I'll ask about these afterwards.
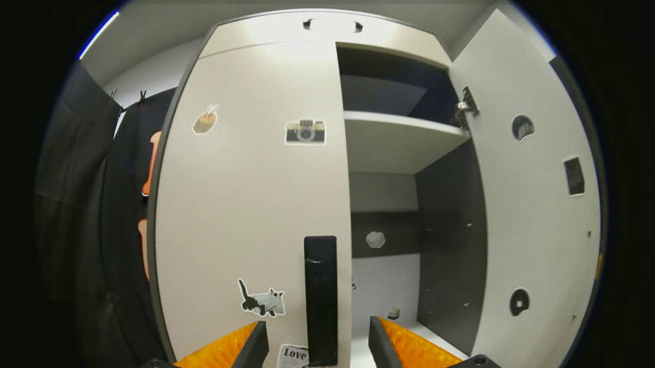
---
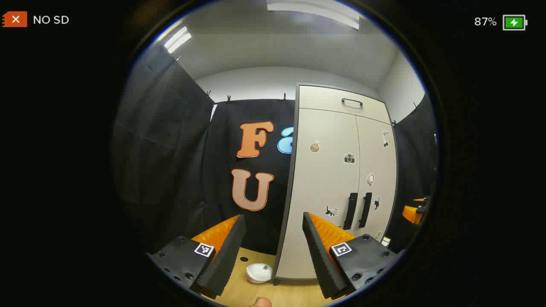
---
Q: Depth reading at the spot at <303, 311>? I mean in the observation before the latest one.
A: ~21.7 cm.
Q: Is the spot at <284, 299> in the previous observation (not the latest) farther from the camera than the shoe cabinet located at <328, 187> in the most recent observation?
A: No.
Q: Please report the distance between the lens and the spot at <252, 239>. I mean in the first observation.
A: ~23.7 cm.
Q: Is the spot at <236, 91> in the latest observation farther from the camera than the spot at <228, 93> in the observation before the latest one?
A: Yes.
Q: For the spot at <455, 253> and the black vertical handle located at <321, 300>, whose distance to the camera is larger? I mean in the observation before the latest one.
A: The spot at <455, 253>.
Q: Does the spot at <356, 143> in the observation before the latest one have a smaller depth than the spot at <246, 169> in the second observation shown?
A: Yes.
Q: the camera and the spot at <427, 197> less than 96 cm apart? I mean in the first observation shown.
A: Yes.
